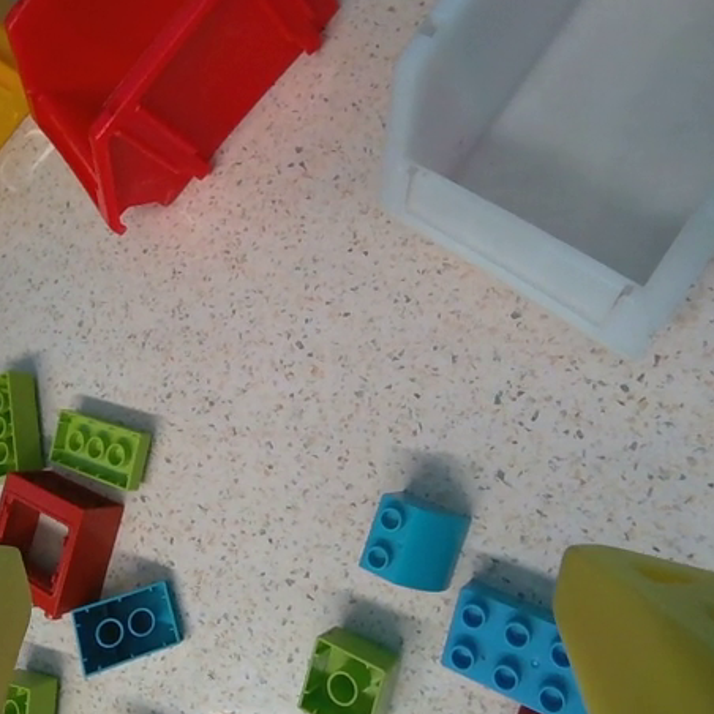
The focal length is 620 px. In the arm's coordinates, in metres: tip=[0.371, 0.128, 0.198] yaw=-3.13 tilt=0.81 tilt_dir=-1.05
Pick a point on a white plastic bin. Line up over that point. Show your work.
White plastic bin: pixel (585, 142)
Going straight down, the gripper lands at: (495, 516)
Gap right in the image ≈ 0.051 m
Gap up in the image ≈ 0.153 m
Image right, in the arm's axes = (cos(yaw), sin(yaw)) = (cos(-3.13), sin(-3.13)) = (-1.000, -0.012)
Image up, in the arm's axes = (-sin(yaw), cos(yaw)) = (0.012, -1.000)
Move = gap right × image right + gap up × image up = 0.051 × (-1.000, -0.012) + 0.153 × (0.012, -1.000) = (-0.049, -0.154) m
Goal = tip + move = (0.371, 0.128) + (-0.049, -0.154) = (0.322, -0.026) m
Length of the move = √((-0.049)² + (-0.154)²) = 0.162 m
Lined up to begin with (within 0.02 m)? 0.162 ≥ 0.02, so no
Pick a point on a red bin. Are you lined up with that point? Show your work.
Red bin: pixel (146, 56)
Going straight down, the gripper lands at: (495, 516)
Gap right in the image ≈ -0.124 m
Gap up in the image ≈ 0.206 m
Image right, in the arm's axes = (cos(yaw), sin(yaw)) = (cos(-3.13), sin(-3.13)) = (-1.000, -0.012)
Image up, in the arm's axes = (-sin(yaw), cos(yaw)) = (0.012, -1.000)
Move = gap right × image right + gap up × image up = -0.124 × (-1.000, -0.012) + 0.206 × (0.012, -1.000) = (0.126, -0.205) m
Goal = tip + move = (0.371, 0.128) + (0.126, -0.205) = (0.497, -0.077) m
Length of the move = √(0.126² + (-0.205)²) = 0.241 m
Lined up (within 0.02 m)? 0.241 ≥ 0.02, so no
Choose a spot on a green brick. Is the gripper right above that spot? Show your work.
Green brick: pixel (105, 450)
Going straight down, the gripper lands at: (495, 516)
Gap right in the image ≈ -0.204 m
Gap up in the image ≈ 0.033 m
Image right, in the arm's axes = (cos(yaw), sin(yaw)) = (cos(-3.13), sin(-3.13)) = (-1.000, -0.012)
Image up, in the arm's axes = (-sin(yaw), cos(yaw)) = (0.012, -1.000)
Move = gap right × image right + gap up × image up = -0.204 × (-1.000, -0.012) + 0.033 × (0.012, -1.000) = (0.204, -0.031) m
Goal = tip + move = (0.371, 0.128) + (0.204, -0.031) = (0.575, 0.097) m
Length of the move = √(0.204² + (-0.031)²) = 0.206 m
Lined up (within 0.02 m)? 0.206 ≥ 0.02, so no
